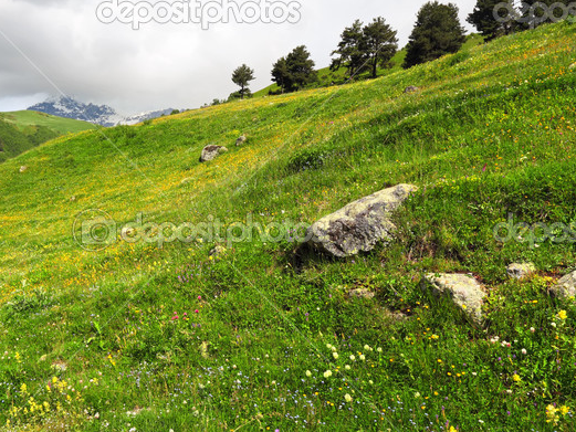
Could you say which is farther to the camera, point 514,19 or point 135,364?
point 514,19

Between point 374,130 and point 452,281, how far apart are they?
11052mm

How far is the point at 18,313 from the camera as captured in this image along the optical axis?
423 inches

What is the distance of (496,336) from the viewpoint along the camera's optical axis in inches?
278

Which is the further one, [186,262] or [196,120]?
[196,120]

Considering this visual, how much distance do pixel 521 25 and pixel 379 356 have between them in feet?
264

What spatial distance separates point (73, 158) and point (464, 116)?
4522 centimetres

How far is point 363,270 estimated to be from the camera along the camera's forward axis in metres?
8.99

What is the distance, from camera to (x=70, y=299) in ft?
37.0

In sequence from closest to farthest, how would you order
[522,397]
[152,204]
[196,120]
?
1. [522,397]
2. [152,204]
3. [196,120]

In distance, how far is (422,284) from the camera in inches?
316

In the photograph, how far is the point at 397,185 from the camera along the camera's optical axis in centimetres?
1133

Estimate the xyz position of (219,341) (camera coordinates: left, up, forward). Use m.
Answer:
(1.41, -2.48, 7.98)

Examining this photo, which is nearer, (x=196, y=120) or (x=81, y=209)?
(x=81, y=209)

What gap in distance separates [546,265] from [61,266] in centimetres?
1663

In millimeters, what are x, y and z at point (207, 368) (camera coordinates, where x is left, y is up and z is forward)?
(1505, -2742, 7235)

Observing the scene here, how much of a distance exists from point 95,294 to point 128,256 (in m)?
4.23

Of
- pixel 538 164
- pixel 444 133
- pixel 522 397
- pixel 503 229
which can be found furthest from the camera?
pixel 444 133

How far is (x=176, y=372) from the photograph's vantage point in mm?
7319

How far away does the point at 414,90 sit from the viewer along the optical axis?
28.2 meters

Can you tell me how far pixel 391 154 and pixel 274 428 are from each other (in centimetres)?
1160

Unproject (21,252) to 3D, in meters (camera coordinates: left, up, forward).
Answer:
(16.34, -2.23, 22.56)

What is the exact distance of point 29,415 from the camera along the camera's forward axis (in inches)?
254
